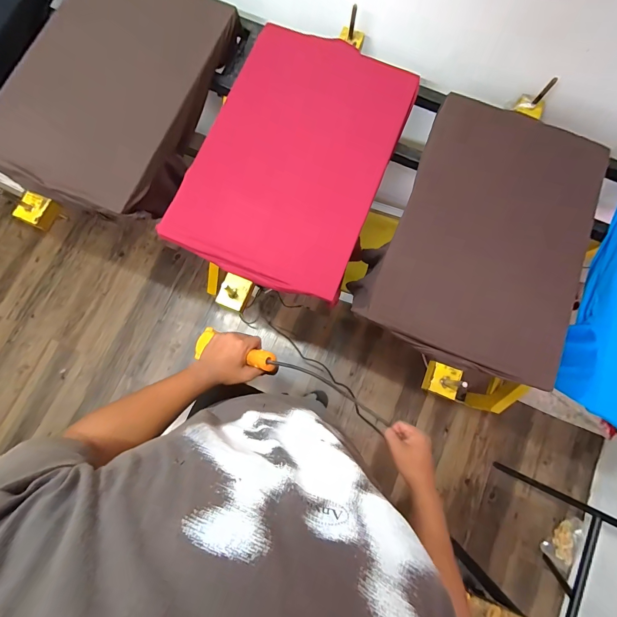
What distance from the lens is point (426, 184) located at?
28.28 inches

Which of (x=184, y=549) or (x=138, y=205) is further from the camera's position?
(x=138, y=205)

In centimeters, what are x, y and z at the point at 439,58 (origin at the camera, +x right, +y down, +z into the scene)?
(34.0, -65.0, 82.6)

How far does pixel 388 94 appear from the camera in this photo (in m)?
0.763

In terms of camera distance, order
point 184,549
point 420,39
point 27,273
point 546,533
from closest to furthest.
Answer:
point 184,549
point 420,39
point 546,533
point 27,273

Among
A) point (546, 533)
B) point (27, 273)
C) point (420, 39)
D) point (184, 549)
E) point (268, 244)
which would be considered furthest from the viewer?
point (27, 273)

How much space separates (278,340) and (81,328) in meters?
0.931

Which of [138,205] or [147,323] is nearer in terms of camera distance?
[138,205]

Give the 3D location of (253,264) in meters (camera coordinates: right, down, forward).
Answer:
(-0.119, -0.096, 0.696)

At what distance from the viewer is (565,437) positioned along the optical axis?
1.435 meters

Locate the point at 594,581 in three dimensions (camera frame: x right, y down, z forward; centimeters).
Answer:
(114.8, 109.8, 127.7)

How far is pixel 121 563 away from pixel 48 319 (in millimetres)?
1743

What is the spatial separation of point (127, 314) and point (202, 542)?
1.522 m

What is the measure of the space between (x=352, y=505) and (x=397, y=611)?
0.081 m

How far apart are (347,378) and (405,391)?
0.872 ft

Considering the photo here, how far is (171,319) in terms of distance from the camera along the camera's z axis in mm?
1512

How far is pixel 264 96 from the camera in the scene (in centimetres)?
74.1

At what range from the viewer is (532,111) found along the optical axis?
803 mm

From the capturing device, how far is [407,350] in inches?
57.01

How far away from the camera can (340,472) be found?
12.96 inches

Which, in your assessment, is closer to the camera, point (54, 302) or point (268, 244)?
point (268, 244)

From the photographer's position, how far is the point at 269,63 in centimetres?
77.4

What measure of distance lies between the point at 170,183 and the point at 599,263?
106.3 cm
